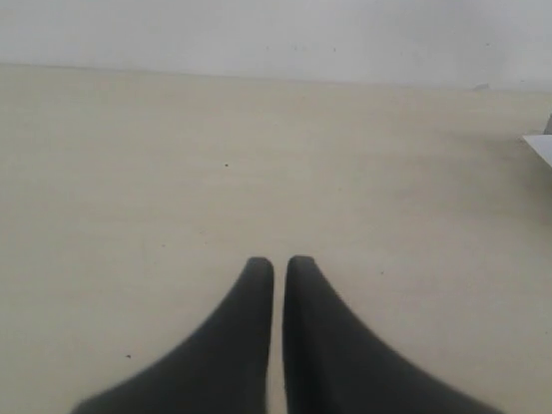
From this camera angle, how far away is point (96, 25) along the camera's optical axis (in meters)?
0.634

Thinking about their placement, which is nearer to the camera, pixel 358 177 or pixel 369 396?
pixel 369 396

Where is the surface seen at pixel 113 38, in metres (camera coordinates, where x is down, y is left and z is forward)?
(-0.223, 0.215, 0.646)

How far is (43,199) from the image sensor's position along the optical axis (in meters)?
0.431

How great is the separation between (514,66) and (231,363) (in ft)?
2.447

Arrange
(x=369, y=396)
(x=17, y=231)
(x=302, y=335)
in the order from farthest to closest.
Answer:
(x=17, y=231)
(x=302, y=335)
(x=369, y=396)

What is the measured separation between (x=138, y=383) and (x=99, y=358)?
0.888ft

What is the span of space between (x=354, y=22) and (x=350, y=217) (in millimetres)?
328

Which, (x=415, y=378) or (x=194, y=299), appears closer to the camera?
(x=415, y=378)

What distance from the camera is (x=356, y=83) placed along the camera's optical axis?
2.288 ft

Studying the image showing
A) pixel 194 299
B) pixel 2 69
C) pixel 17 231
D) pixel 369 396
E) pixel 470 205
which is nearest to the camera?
pixel 369 396

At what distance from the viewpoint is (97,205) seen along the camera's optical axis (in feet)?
1.409

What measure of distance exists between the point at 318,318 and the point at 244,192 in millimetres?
376

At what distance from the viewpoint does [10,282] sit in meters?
0.353

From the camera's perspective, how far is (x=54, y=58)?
0.662 m

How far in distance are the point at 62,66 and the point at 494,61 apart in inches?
23.60

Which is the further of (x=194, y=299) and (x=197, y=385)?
(x=194, y=299)

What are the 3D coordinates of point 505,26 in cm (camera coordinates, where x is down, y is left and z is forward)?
(-24.5, -31.1, 65.2)

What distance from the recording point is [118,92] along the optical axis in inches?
24.22

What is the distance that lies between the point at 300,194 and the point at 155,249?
0.484ft

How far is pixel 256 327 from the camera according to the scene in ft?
0.275

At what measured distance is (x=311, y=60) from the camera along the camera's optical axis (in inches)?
26.48

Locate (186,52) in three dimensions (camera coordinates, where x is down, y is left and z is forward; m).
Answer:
(-0.210, 0.122, 0.661)
